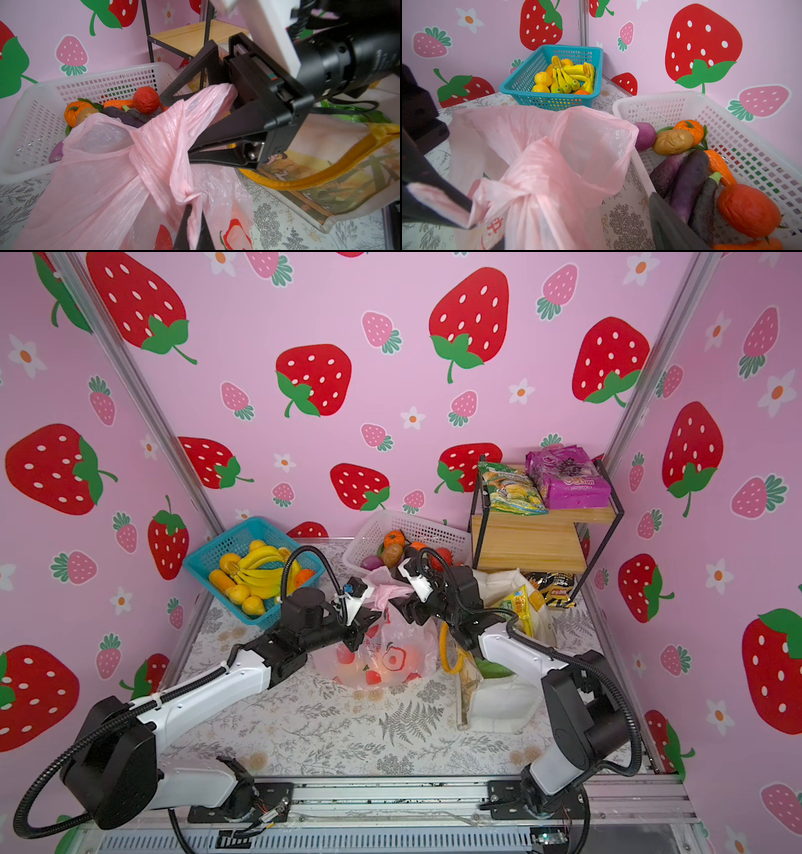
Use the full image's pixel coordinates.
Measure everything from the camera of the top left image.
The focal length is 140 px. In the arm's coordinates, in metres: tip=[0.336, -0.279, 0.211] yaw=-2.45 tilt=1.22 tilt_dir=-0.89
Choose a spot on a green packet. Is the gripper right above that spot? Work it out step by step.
Green packet: pixel (356, 117)
Going straight down, the gripper lands at: (192, 212)
Gap right in the picture ≈ 0.281 m
Gap up in the picture ≈ 0.148 m
Picture right, in the arm's axes = (cos(yaw), sin(yaw)) = (cos(-2.45), sin(-2.45)) = (-0.770, -0.638)
Picture up, in the arm's axes = (-sin(yaw), cos(yaw)) = (0.638, -0.770)
Move = gap right × picture right + gap up × picture up = 0.281 × (-0.770, -0.638) + 0.148 × (0.638, -0.770) = (-0.122, -0.293) m
New position = tip + move = (0.336, -0.279) + (-0.122, -0.293) = (0.214, -0.572) m
Distance to move = √((-0.122)² + (-0.293)²) = 0.317 m
Lined up (within 0.02 m)? 0.317 ≥ 0.02, so no
